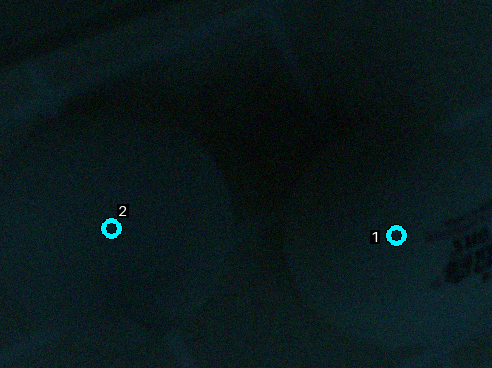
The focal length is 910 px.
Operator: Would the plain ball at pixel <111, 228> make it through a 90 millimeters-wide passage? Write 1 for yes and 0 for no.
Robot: 1
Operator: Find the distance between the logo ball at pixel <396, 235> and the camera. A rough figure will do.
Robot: The camera's distance to the logo ball at pixel <396, 235> comes out to 145 millimeters.
